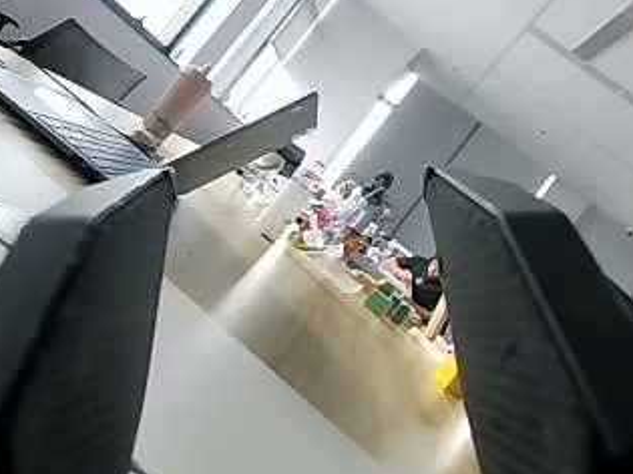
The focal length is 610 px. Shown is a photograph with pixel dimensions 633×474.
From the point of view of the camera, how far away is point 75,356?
0.219 ft

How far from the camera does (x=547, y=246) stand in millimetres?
72

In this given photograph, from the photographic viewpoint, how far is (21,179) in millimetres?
481

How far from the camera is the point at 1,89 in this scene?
2.198ft

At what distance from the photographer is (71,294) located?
6.5 cm

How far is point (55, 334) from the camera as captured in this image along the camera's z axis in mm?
62

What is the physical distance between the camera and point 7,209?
0.394 metres

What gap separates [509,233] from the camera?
0.073 metres
